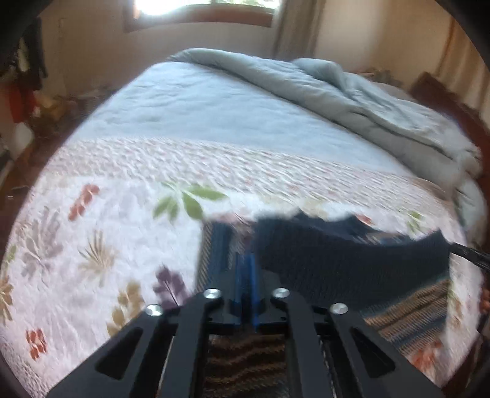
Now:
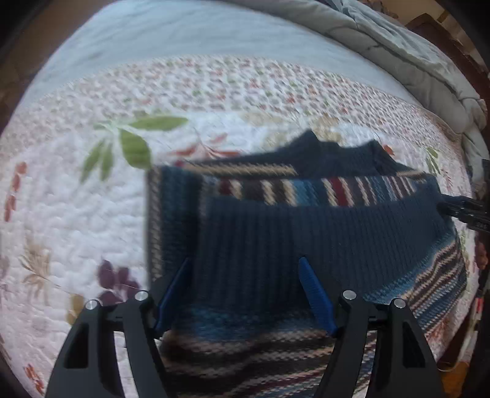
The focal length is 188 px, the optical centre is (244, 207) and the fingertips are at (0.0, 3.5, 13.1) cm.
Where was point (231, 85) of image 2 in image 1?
[254, 174]
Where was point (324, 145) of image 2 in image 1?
[311, 220]
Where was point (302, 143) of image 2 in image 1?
[294, 216]
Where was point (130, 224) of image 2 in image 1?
[186, 249]
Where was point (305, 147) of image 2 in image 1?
[298, 219]
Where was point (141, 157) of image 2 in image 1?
[196, 213]
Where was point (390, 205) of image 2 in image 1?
[353, 249]
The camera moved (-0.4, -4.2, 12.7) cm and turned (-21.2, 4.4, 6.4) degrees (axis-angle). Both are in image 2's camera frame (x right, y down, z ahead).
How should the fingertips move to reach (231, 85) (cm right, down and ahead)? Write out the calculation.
In image 1: (254, 174)
Lens distortion: too large to triangulate
Depth by eye ≈ 22.8 cm
Right of the camera ≈ -1.9 cm
Down from the camera ≈ -17.5 cm
Offset = (right, down, depth) - fingertips = (-1.9, -17.5, 22.8) - (0.0, 3.5, 13.1) = (-1.9, -21.0, 9.7) cm
Between the fingers? no
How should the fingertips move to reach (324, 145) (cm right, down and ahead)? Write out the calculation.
In image 1: (311, 220)
Lens distortion: too large to triangulate
Depth by eye ≈ 20.1 cm
Right of the camera ≈ 9.5 cm
Down from the camera ≈ -7.4 cm
Offset = (right, down, depth) - fingertips = (9.5, -7.4, 20.1) - (0.0, 3.5, 13.1) = (9.5, -10.9, 7.0) cm
Between the fingers? no
